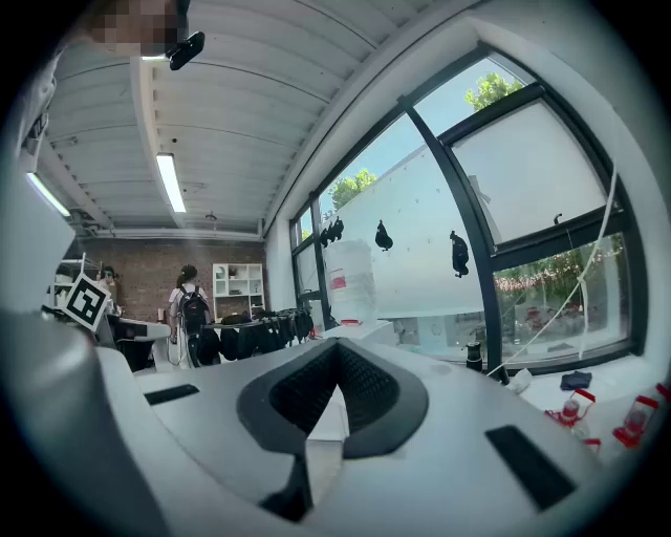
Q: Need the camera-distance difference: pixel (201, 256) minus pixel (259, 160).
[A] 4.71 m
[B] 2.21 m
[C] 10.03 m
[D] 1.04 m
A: [D]
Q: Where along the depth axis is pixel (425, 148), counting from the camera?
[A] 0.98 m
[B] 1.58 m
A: [A]
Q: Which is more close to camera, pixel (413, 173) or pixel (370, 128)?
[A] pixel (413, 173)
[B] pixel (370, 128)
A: [A]
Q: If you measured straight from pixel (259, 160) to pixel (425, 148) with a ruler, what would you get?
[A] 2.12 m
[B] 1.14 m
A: [A]
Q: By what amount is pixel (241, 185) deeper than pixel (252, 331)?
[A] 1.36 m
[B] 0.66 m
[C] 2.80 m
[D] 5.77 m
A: [A]
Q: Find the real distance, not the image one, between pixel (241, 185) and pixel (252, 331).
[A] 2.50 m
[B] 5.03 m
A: [A]
